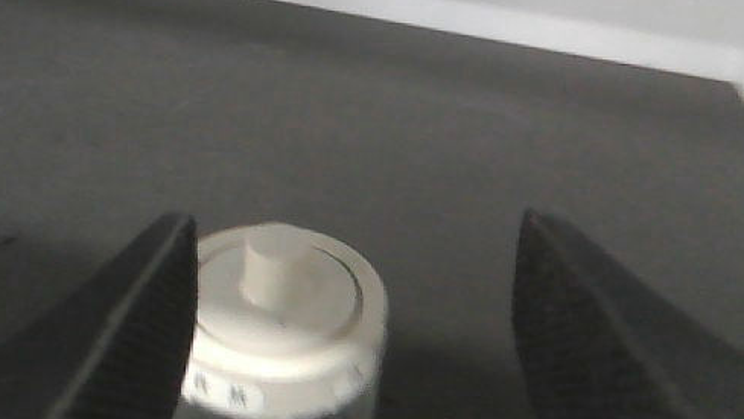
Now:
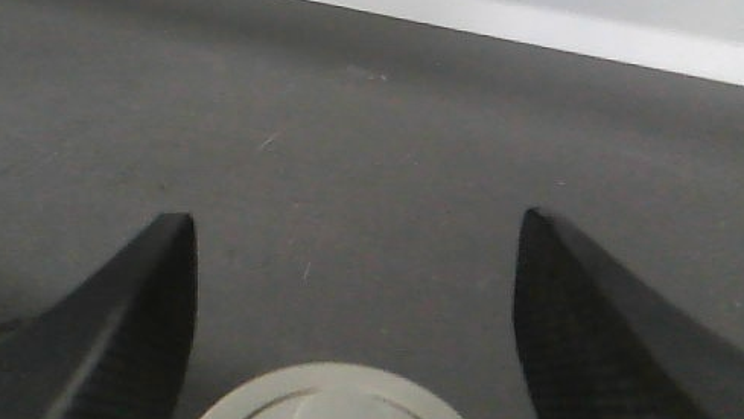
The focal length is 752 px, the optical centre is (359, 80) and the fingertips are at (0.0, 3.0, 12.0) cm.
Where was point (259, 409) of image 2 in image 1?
[220, 249]
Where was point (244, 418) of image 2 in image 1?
[209, 255]
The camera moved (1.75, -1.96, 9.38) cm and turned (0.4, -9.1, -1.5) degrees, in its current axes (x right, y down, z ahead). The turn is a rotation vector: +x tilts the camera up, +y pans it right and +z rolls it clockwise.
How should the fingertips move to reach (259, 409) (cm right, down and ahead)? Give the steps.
Match in image 1: (220, 249)
Lens distortion: small
Without the rotation = (220, 249) rotated by (-0.4, 9.1, 1.5) degrees = (336, 250)
Disparity in y = 250 - 409 = -159 px
Pixels from centre = 250 - 80 = 170 px
Depth = (focal length * move down - pixels from centre * move ahead) / disparity = (752 * (-1.96) - 170 * 9.38) / (-159) = (-1473.92 - 1594.6) / (-159) = -3068.52 / (-159) = 19.3 cm
Right of the camera = (x - centre x) * depth / focal length = (259 - 359) * 19.3 / 752 = -2.6 cm
Down from the camera = (y - centre y) * depth / focal length = (409 - 80) * 19.3 / 752 = 8.4 cm
Offset = (right, down, depth) - fingertips = (-2.6, 8.4, 19.3) - (0.0, 3.0, 12.0) = (-2.6, 5.4, 7.3) cm
Between the fingers? no
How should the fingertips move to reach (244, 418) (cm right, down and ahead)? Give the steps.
Match in image 1: (209, 255)
Lens distortion: small
Without the rotation = (209, 255) rotated by (-0.4, 9.1, 1.5) degrees = (326, 255)
Disparity in y = 255 - 418 = -163 px
Pixels from centre = 255 - 80 = 175 px
Depth = (focal length * move down - pixels from centre * move ahead) / disparity = (752 * (-1.96) - 175 * 9.38) / (-163) = (-1473.92 - 1641.5) / (-163) = -3115.42 / (-163) = 19.1 cm
Right of the camera = (x - centre x) * depth / focal length = (244 - 359) * 19.1 / 752 = -2.9 cm
Down from the camera = (y - centre y) * depth / focal length = (418 - 80) * 19.1 / 752 = 8.6 cm
Offset = (right, down, depth) - fingertips = (-2.9, 8.6, 19.1) - (0.0, 3.0, 12.0) = (-2.9, 5.6, 7.1) cm
Between the fingers? no
